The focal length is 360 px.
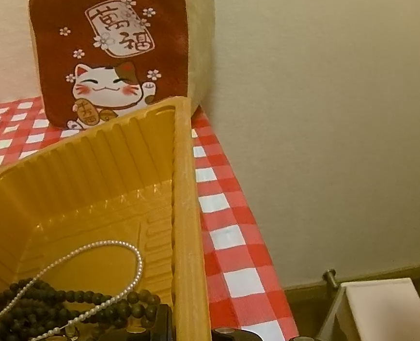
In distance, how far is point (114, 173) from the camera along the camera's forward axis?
31.7cm

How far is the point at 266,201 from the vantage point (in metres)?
0.920

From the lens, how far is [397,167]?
94.7 cm

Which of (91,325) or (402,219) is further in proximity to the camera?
(402,219)

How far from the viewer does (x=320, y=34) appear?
723 mm

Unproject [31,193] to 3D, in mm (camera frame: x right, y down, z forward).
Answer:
(-171, 18, 317)

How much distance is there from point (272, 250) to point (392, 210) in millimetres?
416

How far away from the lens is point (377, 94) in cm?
82.0

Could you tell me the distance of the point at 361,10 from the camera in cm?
70.6

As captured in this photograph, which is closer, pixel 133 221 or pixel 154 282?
pixel 154 282

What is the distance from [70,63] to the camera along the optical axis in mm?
474

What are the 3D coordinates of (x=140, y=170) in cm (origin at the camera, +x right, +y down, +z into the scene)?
(-6.1, 0.0, 31.7)

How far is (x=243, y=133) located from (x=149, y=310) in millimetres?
646

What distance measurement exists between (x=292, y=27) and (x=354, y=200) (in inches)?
20.74

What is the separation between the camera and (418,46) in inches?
30.22

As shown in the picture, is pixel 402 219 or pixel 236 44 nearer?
pixel 236 44

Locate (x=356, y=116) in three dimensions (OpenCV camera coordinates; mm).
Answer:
(363, -144, 842)

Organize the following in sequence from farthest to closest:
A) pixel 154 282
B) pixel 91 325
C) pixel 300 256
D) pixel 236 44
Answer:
pixel 300 256 → pixel 236 44 → pixel 154 282 → pixel 91 325

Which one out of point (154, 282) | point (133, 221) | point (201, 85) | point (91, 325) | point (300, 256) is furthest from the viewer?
point (300, 256)

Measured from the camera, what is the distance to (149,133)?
0.304 metres

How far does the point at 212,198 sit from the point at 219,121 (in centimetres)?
43.8

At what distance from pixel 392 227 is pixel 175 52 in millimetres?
959

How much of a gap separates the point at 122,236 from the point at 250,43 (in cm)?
55.6
